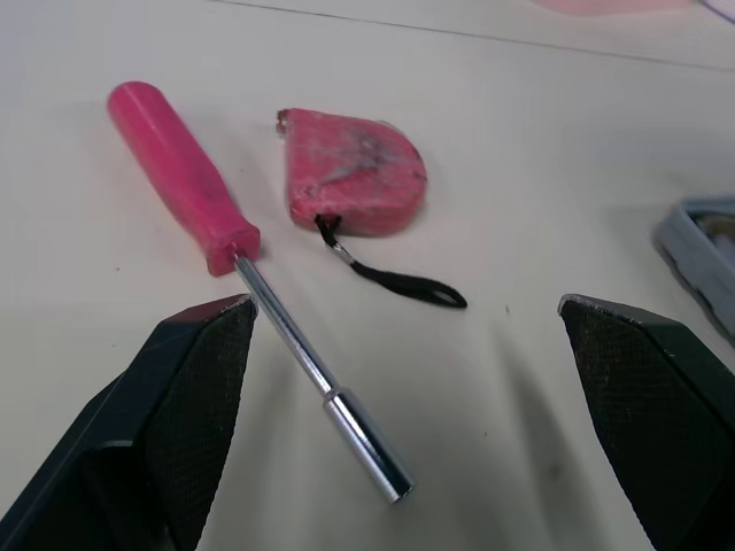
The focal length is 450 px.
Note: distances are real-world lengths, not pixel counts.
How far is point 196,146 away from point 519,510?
0.16 m

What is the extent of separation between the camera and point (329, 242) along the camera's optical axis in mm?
167

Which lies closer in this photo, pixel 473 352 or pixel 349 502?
pixel 349 502

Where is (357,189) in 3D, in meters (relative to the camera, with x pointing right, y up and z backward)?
(-0.004, 0.032, -0.173)

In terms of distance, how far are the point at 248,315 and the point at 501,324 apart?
103 millimetres

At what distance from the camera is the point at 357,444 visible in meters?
0.12

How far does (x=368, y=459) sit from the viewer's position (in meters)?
0.12

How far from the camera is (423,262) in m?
0.18

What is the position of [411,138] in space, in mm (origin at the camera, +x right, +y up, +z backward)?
(22, 69, -229)

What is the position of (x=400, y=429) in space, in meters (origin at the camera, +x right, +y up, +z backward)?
(0.009, -0.046, -0.133)

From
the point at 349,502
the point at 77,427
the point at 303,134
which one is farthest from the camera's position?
the point at 303,134

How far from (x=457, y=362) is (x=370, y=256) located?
0.167ft

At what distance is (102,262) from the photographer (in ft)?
0.46

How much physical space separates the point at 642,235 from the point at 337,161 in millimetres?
155

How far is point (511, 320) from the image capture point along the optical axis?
17.0 cm

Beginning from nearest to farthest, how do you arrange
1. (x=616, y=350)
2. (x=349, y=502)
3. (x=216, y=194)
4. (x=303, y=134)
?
(x=616, y=350), (x=349, y=502), (x=216, y=194), (x=303, y=134)

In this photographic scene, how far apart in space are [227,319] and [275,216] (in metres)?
0.09

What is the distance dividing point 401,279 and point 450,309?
2.1cm

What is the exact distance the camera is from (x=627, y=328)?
0.08m

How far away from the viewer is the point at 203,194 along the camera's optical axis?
149 millimetres

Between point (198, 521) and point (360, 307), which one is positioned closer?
point (198, 521)

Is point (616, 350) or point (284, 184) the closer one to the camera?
point (616, 350)

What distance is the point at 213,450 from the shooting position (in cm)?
7.6
